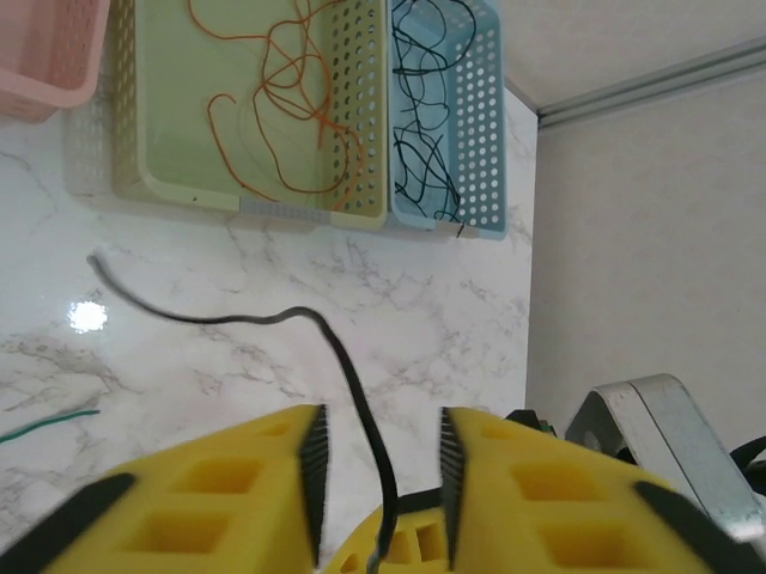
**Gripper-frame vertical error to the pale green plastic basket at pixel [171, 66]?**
up by 0.046 meters

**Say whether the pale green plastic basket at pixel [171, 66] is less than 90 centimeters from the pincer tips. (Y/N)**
Y

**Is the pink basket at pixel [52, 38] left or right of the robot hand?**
left

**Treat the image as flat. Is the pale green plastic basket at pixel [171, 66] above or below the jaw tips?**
above

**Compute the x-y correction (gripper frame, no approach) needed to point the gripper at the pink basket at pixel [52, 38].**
left by 0.225 meters, then up by 0.066 meters

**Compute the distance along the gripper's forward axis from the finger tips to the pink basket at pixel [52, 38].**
0.275 meters

